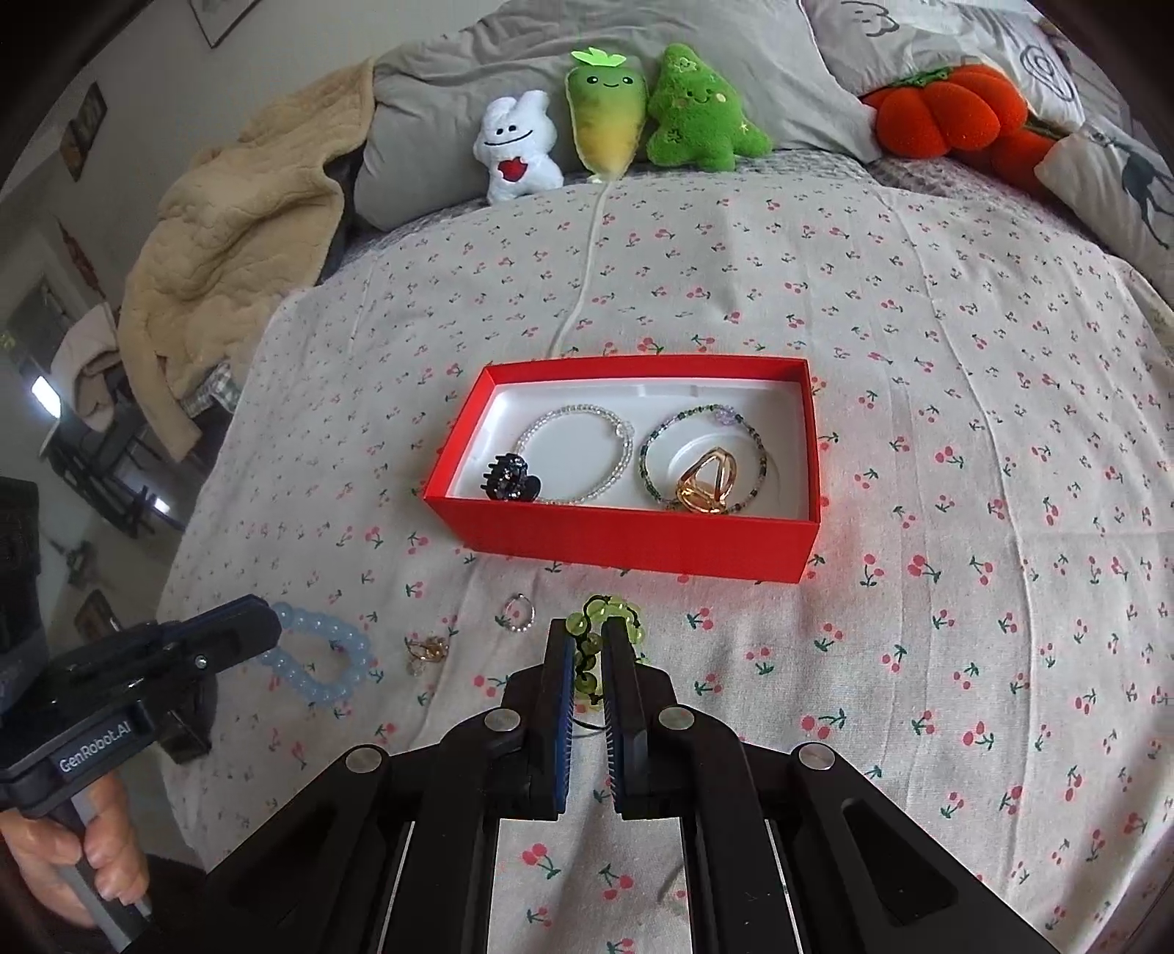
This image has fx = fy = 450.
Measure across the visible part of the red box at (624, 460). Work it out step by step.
Actual size ≈ 10.7 cm
Endpoints: (617, 567), (632, 356)
Size in pixels = √((632 − 617)² + (567 − 356)²) = 212 px
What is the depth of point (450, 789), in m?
0.059
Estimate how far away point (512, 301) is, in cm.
37.2
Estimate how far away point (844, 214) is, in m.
0.289
